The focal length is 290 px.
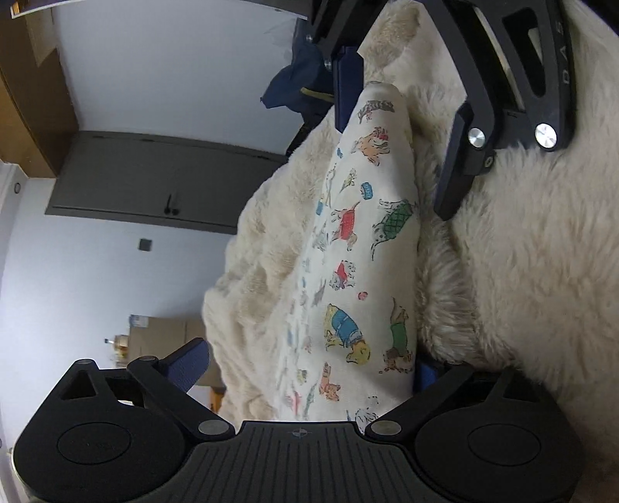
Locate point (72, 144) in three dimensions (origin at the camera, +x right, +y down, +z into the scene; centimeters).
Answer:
(-203.2, -117.4, 176.3)

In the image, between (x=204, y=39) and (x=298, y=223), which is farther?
(x=204, y=39)

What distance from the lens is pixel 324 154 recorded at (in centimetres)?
39.3

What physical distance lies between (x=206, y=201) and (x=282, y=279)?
1928 millimetres

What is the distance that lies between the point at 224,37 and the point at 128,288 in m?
1.80

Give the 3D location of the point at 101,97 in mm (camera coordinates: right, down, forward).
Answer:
(-1545, -1387, 1520)

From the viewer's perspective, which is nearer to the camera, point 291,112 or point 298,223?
point 298,223

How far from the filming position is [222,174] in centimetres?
225.3

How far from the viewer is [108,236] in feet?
6.08

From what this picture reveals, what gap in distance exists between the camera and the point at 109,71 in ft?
4.25

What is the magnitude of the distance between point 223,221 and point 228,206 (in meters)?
0.14

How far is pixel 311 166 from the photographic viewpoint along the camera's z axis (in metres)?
0.42

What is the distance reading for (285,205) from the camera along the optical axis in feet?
1.60

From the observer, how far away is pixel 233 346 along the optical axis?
23.62 inches

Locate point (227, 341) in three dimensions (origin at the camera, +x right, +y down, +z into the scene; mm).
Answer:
(-165, 141, 619)

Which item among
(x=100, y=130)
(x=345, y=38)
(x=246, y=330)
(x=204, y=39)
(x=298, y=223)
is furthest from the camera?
(x=100, y=130)

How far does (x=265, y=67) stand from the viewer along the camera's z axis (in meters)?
1.49

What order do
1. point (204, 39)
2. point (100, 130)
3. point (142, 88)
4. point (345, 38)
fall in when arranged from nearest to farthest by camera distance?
point (345, 38)
point (204, 39)
point (142, 88)
point (100, 130)

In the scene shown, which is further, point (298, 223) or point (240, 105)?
point (240, 105)

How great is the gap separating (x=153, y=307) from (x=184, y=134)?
145.9cm

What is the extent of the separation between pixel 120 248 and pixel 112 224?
214 millimetres

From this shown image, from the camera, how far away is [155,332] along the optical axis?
58.81 inches

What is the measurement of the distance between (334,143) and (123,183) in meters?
2.22
